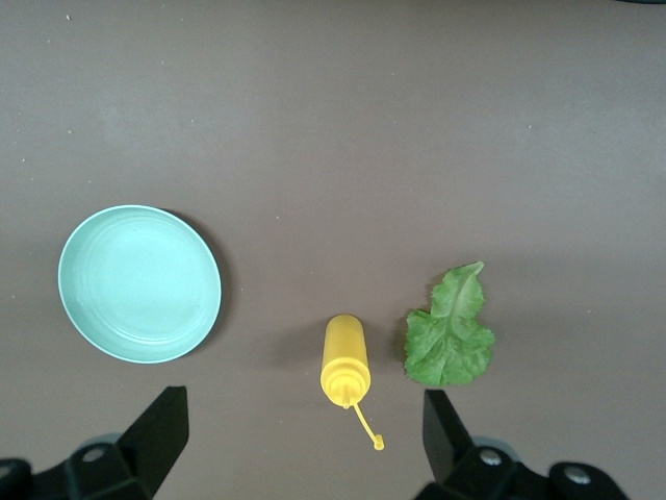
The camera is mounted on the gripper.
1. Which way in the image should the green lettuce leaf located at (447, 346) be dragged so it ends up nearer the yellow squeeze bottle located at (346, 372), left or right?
left
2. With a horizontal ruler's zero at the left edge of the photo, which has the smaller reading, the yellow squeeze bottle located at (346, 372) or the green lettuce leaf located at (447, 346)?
the yellow squeeze bottle
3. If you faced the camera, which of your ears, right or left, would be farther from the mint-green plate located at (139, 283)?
left
